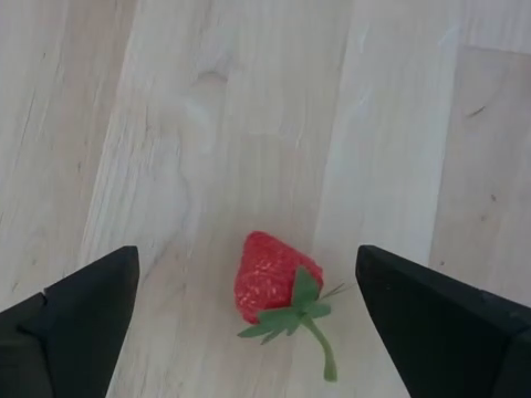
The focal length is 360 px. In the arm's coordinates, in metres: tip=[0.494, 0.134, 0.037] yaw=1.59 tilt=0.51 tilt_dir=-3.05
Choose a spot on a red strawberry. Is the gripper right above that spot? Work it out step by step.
Red strawberry: pixel (273, 280)
Spot straight below the gripper: (249, 263)
Offset right in the image ≈ 0.009 m
Offset up in the image ≈ -0.006 m
Image right, in the arm's axes = (cos(yaw), sin(yaw)) = (cos(1.59), sin(1.59)) = (-0.019, 1.000)
Image up, in the arm's axes = (-sin(yaw), cos(yaw)) = (-1.000, -0.019)
Move = offset right × image right + offset up × image up = 0.009 × (-0.019, 1.000) + (-0.006) × (-1.000, -0.019) = (0.006, 0.009) m
New position = tip + move = (0.494, 0.134) + (0.006, 0.009) = (0.500, 0.143) m
Length of the move = √(0.006² + 0.009²) = 0.011 m
Lined up (within 0.02 m)? 0.011 < 0.02, so yes
